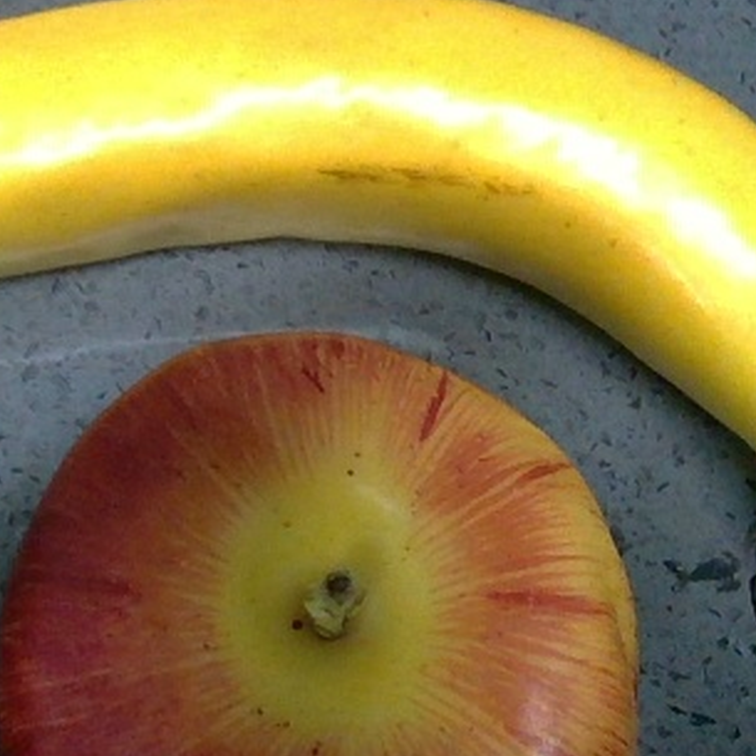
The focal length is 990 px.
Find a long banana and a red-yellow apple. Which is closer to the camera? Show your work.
Long banana: at (293, 140), depth ≈ 14.6 cm
Red-yellow apple: at (313, 606), depth ≈ 9.1 cm
Compare the depths: 9.1 < 14.6
Closer to the camera: red-yellow apple
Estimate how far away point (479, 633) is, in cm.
8.8
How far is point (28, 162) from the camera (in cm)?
14.5
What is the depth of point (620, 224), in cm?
14.2
